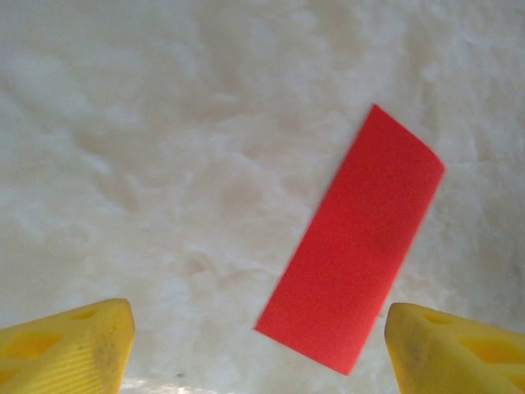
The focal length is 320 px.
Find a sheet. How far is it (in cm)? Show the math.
Position in the image: (353, 247)
Edge pixels: (300, 353), (415, 137)
Apparent span = √((415 - 300)² + (353 - 137)²) = 245 px
True span ≈ 20.2 cm
Distance = focal length × true span / apparent span = 320 × 20.2 / 245 = 26.4 cm
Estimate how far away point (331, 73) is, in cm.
23.9
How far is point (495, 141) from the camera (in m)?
0.329
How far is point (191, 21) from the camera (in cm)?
19.4
